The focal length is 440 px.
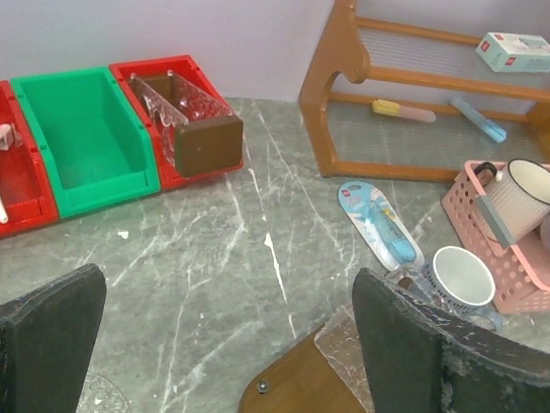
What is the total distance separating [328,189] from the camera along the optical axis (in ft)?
2.12

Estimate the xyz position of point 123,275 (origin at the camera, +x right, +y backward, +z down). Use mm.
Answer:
(-167, -469, 77)

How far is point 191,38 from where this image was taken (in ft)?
2.07

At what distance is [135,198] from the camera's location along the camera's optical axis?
0.54 m

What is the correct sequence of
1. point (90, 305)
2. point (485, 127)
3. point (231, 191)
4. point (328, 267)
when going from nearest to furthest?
point (90, 305) → point (328, 267) → point (231, 191) → point (485, 127)

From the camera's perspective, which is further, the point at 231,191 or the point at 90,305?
the point at 231,191

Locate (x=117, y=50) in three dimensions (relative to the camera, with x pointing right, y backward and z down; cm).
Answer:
(-22.6, -61.8, -22.4)

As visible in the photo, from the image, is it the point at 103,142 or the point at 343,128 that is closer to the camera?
the point at 103,142

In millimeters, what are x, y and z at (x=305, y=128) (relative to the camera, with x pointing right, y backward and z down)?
(49, -720, -127)

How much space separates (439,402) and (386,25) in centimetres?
67.0

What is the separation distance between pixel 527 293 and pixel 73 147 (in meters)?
0.59

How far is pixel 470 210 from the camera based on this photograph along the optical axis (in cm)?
62.7

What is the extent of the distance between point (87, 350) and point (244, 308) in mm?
365

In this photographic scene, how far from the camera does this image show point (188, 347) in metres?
0.44

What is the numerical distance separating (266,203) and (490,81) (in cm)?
39.4

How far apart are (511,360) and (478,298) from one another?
0.42 meters

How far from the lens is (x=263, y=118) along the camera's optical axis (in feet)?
2.32

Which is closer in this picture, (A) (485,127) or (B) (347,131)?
(B) (347,131)

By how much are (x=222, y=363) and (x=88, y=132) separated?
361 mm

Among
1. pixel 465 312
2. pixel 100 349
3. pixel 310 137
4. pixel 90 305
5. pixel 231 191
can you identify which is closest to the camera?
pixel 90 305

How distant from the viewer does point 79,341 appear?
0.12m

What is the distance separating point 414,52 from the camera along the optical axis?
694 mm

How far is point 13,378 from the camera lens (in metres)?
0.09
